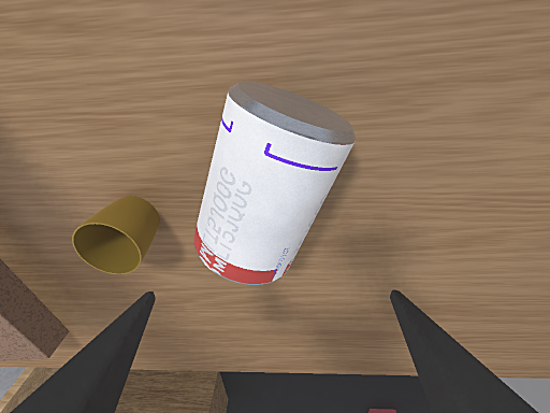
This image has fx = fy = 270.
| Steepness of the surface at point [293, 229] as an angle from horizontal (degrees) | 35 |
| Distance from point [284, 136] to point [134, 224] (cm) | 14.3 |
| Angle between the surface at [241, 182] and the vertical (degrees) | 65 |
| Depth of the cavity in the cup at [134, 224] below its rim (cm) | 3.9 |
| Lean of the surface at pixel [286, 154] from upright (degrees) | 89 |
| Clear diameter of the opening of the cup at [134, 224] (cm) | 4.8 |
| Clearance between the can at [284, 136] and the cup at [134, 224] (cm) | 4.3 |
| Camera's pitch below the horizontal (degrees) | 58 |
